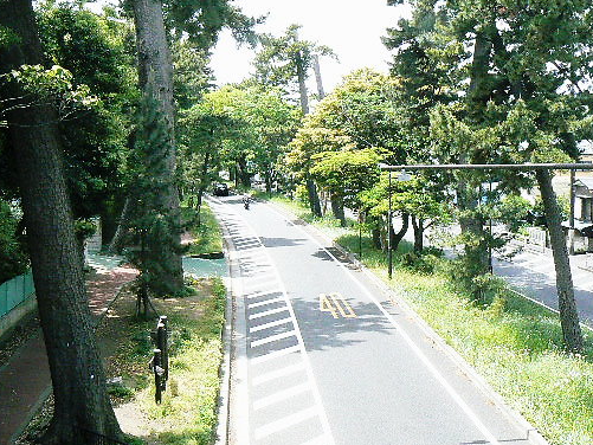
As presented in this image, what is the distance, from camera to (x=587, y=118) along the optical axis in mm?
18460

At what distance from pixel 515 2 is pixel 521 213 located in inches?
393

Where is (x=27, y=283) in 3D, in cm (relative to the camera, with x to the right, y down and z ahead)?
(-859, 194, 1942)

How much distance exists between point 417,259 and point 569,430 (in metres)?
20.3

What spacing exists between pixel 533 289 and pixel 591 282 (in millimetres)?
3849

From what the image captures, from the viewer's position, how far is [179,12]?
39.9ft

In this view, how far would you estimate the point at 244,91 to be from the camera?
55.8m

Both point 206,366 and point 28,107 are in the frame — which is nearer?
point 28,107

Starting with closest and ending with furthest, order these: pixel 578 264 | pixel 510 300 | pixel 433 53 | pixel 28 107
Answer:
pixel 28 107 < pixel 433 53 < pixel 510 300 < pixel 578 264

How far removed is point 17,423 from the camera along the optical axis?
11.9 meters

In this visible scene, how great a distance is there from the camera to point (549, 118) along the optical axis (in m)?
18.6

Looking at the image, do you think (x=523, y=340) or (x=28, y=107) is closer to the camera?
(x=28, y=107)

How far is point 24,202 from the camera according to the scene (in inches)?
424

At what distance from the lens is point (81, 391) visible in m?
10.9

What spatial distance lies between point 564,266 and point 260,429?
11496 millimetres

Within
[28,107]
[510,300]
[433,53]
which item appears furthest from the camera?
[510,300]

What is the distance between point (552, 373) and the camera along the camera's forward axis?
48.7 ft

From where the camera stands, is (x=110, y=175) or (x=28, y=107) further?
(x=110, y=175)

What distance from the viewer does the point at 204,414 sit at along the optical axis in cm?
1254

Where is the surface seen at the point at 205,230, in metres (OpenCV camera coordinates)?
(-6.13, 0.51, 40.61)

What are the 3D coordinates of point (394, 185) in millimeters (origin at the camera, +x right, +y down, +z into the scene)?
(5018, -1908, 30616)

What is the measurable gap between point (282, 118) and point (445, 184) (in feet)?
97.5

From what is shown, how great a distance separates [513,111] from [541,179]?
254 cm
